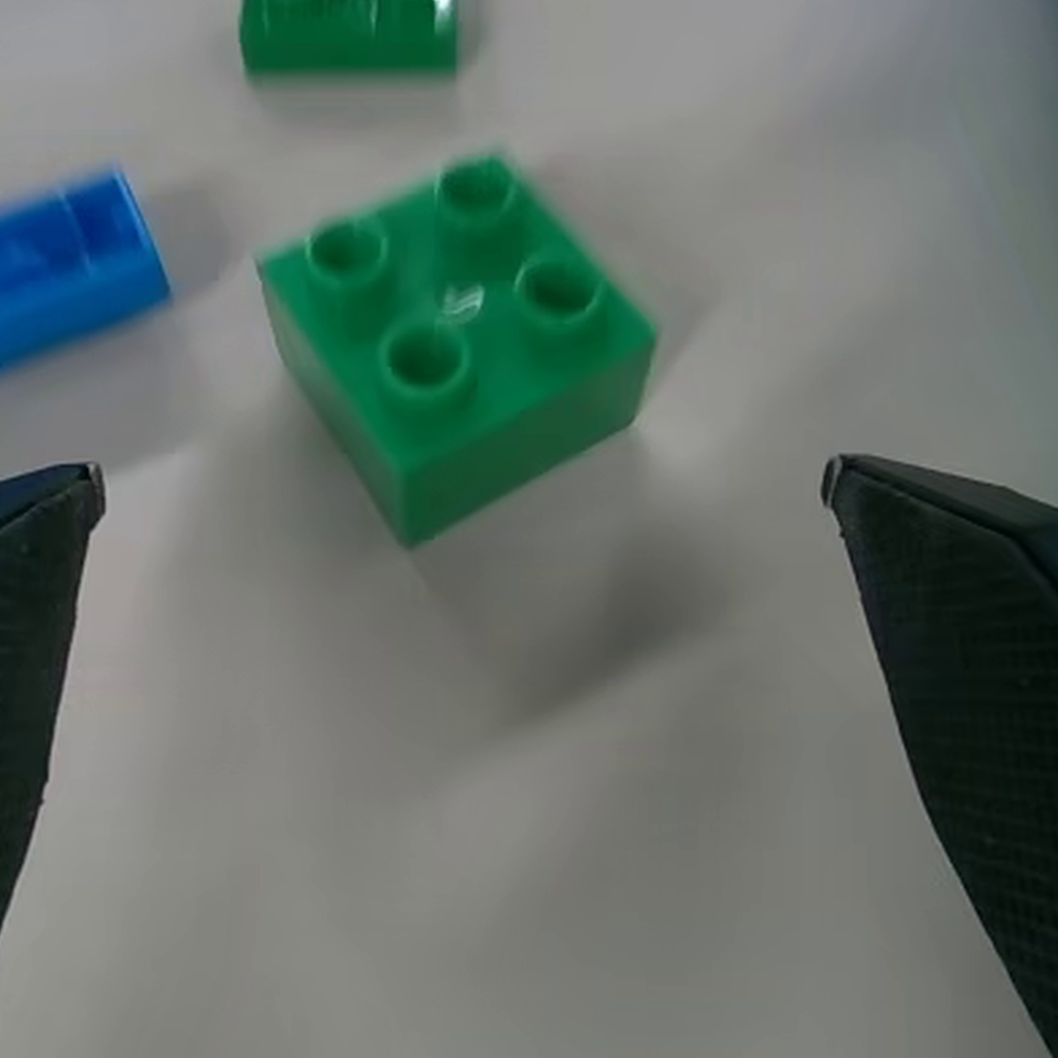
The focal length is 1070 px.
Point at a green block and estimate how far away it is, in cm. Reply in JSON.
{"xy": [454, 336], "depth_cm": 11.3}
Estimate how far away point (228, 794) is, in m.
0.107
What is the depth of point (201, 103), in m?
0.165
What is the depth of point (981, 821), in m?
0.077
